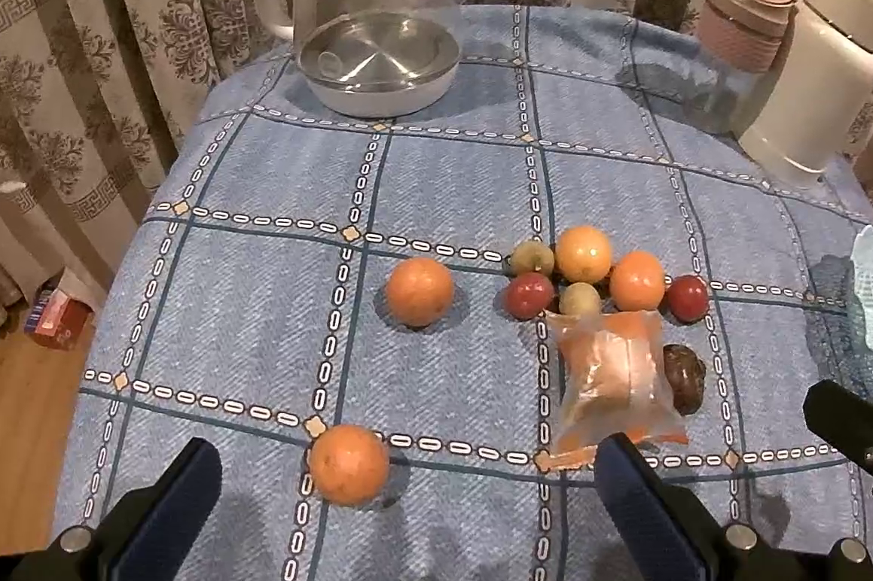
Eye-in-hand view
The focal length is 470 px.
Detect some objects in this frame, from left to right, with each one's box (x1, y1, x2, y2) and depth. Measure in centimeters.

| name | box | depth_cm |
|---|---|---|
| small red box | [32, 288, 91, 350] | 103.2 |
| orange fruit | [307, 424, 389, 506] | 20.6 |
| orange fruit | [385, 257, 453, 328] | 25.4 |
| red cherry tomato | [505, 272, 554, 320] | 26.6 |
| orange snack packet | [536, 311, 688, 472] | 21.4 |
| orange fruit | [554, 226, 613, 284] | 26.7 |
| orange fruit | [609, 251, 666, 312] | 26.1 |
| dark brown fruit | [663, 344, 706, 415] | 23.1 |
| red cherry tomato | [666, 275, 709, 324] | 26.1 |

